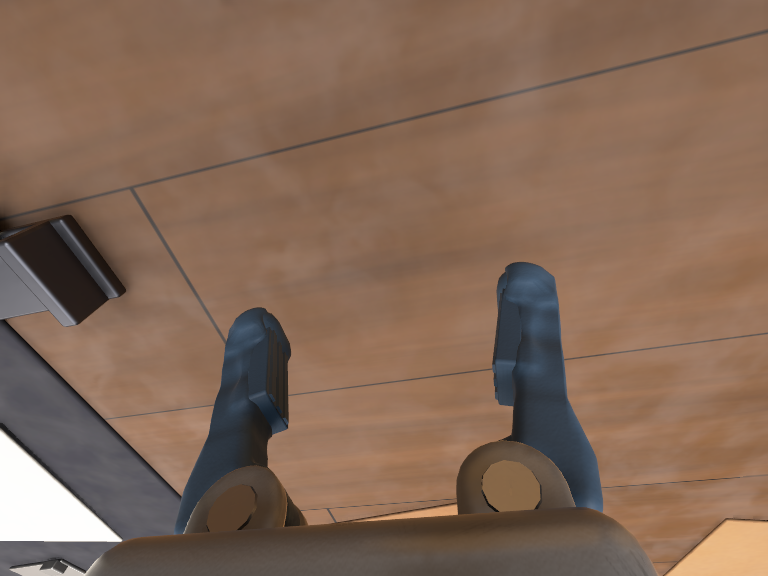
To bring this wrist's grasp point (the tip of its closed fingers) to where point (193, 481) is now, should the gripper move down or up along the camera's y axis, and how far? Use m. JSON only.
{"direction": "down", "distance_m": 0.033}

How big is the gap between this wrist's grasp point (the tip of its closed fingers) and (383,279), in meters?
0.079

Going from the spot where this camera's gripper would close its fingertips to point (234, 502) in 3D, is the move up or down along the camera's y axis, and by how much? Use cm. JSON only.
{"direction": "down", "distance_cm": 3.2}

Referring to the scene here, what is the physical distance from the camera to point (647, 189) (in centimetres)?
16.8

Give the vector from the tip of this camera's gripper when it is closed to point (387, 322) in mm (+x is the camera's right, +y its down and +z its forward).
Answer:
(1, 13, 95)

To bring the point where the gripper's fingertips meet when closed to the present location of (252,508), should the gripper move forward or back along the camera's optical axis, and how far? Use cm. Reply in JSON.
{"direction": "back", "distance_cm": 5.8}

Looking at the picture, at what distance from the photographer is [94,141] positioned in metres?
0.167

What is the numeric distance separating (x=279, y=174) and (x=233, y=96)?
0.119ft

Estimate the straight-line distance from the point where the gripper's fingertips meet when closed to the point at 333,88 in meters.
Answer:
0.099

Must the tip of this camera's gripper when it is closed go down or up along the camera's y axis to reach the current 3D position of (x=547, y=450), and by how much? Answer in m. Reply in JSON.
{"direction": "down", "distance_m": 0.021}

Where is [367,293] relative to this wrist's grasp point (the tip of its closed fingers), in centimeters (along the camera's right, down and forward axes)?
(-1.1, -0.5, 8.4)

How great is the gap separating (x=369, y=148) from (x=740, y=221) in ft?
0.606

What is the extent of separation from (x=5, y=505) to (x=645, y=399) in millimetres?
581

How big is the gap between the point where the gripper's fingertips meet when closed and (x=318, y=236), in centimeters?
8.3

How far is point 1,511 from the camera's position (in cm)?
35.9

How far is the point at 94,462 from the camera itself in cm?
30.9

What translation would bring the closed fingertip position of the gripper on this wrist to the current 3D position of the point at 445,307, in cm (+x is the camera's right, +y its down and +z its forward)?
(3.5, 0.4, 8.7)

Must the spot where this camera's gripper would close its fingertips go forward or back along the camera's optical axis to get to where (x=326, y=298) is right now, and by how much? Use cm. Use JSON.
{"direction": "forward", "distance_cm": 8.7}

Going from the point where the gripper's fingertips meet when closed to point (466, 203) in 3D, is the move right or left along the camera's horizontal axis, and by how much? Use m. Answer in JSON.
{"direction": "right", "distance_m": 0.040}

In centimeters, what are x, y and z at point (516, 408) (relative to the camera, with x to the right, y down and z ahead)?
(2.7, 2.5, 7.3)
